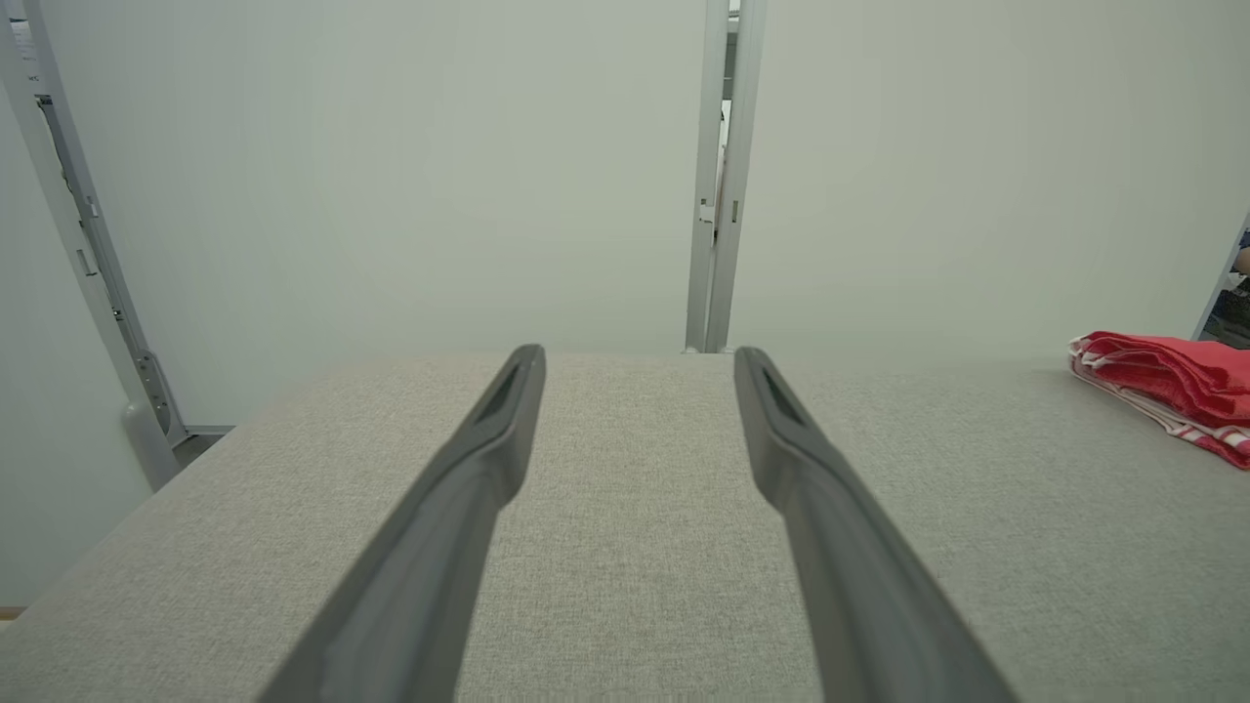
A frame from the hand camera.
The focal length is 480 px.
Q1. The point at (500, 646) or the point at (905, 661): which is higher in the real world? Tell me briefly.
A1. The one that's higher is the point at (905, 661).

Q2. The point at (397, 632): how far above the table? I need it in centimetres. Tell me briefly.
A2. The point at (397, 632) is 18.7 cm above the table.

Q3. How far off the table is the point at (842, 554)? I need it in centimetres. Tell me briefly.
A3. Measured up from the table, the point at (842, 554) is at 18.4 cm.

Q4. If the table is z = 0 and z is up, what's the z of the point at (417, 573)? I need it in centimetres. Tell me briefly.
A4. Relative to the table, the height of the point at (417, 573) is 18.9 cm.

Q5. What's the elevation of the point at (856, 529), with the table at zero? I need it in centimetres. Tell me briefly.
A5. Measured up from the table, the point at (856, 529) is at 18.6 cm.

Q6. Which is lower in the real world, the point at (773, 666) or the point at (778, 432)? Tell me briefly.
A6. Of the point at (773, 666) and the point at (778, 432), the point at (773, 666) is lower.

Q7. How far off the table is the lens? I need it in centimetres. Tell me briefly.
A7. The camera is 24.0 cm above the table.

